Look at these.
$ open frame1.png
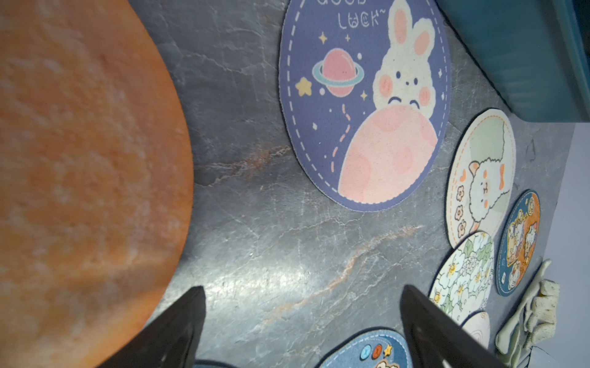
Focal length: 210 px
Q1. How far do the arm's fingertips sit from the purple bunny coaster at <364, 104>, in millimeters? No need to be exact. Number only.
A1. 127

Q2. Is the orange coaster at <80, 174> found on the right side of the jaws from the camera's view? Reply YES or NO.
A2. NO.

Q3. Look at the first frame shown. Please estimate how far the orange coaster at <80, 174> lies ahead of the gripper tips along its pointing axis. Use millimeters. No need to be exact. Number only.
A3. 12

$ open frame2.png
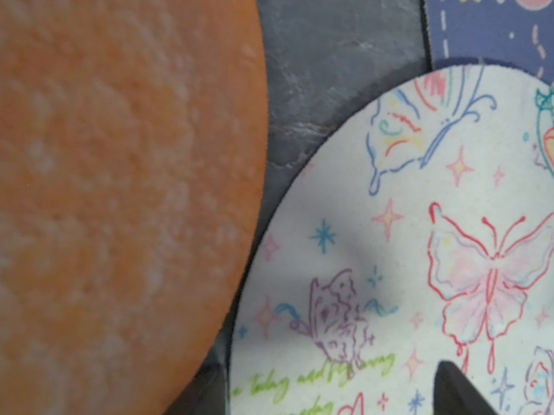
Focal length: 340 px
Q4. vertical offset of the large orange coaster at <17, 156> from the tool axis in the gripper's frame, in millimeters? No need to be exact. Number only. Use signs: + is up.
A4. +64

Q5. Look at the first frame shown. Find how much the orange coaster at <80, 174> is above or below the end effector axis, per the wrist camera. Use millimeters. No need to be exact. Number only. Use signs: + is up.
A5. +53

